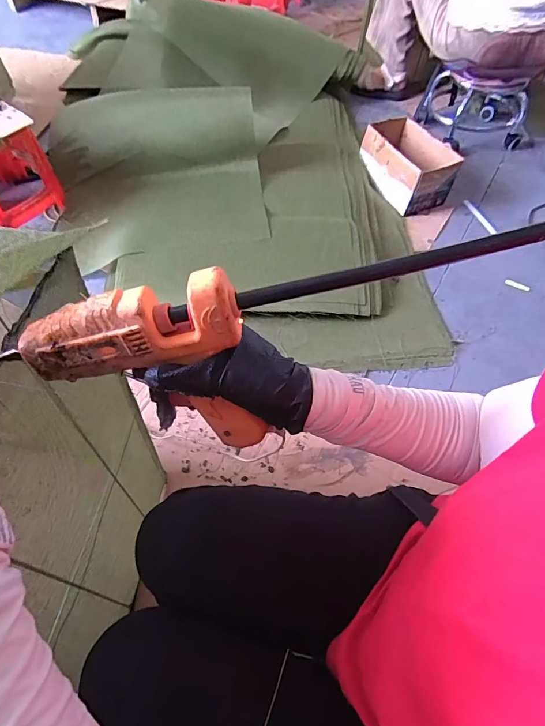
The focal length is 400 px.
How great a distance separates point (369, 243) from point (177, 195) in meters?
0.564

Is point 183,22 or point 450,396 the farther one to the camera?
point 183,22

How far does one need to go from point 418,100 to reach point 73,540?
2.014 meters

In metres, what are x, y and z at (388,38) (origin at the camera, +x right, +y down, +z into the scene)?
(0.404, -1.143, 1.718)

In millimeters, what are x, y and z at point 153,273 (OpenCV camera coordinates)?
(-330, -232, 1126)

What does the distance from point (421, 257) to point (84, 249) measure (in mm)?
1169

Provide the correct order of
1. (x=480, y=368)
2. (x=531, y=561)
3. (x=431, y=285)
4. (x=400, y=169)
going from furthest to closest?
(x=400, y=169) > (x=431, y=285) > (x=480, y=368) > (x=531, y=561)

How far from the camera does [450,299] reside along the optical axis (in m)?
1.199

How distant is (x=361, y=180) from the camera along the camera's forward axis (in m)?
1.429

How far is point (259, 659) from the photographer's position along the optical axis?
338mm

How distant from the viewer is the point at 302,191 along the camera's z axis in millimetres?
1322

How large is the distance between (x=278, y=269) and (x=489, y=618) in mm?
1034

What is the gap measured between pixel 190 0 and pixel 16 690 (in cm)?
196.9

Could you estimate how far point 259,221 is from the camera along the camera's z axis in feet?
3.962

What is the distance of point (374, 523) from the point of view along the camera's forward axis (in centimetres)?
43.3

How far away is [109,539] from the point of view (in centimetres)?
54.5

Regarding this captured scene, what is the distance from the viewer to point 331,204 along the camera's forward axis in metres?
1.298

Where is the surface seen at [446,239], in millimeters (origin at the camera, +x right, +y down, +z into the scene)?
(525, -360, 1372)

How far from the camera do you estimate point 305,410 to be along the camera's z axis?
1.012 feet

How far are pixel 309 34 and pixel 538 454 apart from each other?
1.813m

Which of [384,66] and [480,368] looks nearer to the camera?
[480,368]

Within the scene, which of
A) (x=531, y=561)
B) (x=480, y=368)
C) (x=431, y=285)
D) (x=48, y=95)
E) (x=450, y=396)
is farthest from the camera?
(x=48, y=95)
